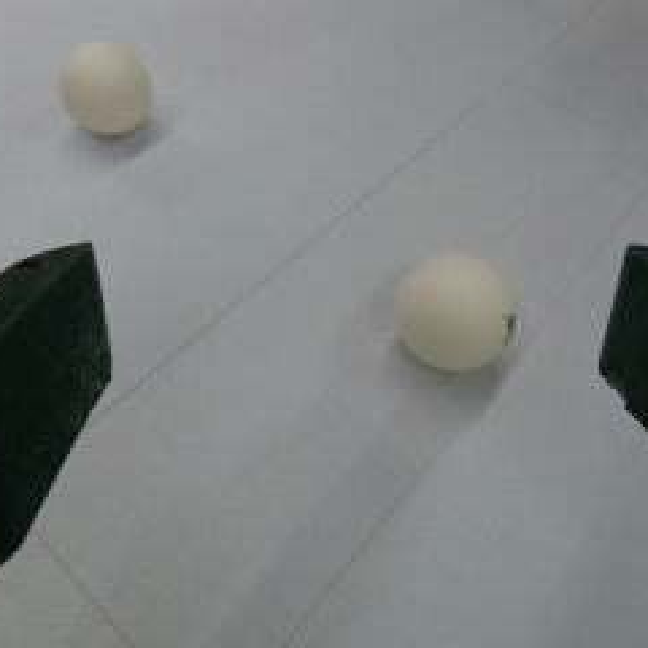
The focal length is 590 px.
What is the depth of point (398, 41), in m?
0.339
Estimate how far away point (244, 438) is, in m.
0.192
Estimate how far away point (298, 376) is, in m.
0.207
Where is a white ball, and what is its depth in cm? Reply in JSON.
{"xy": [454, 292], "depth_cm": 18.6}
